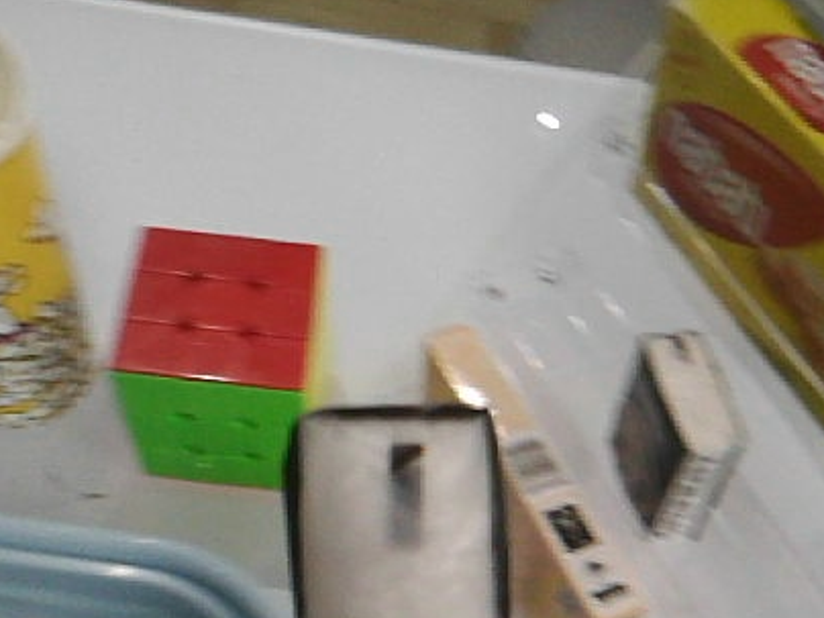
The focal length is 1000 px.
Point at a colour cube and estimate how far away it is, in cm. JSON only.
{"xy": [217, 376], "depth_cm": 43.7}
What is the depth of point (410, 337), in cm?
57.0
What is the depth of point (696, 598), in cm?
49.5
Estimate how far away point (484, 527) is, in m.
0.097
